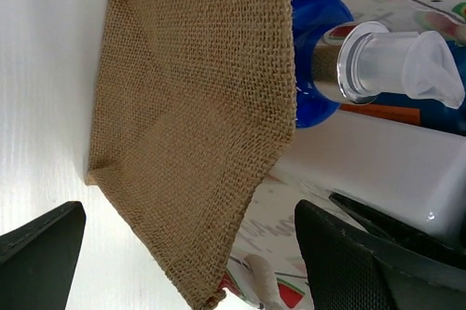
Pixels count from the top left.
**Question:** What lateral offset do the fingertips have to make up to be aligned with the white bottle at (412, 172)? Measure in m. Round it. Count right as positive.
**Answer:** +0.11

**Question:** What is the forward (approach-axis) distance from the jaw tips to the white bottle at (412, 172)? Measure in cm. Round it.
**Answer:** 3

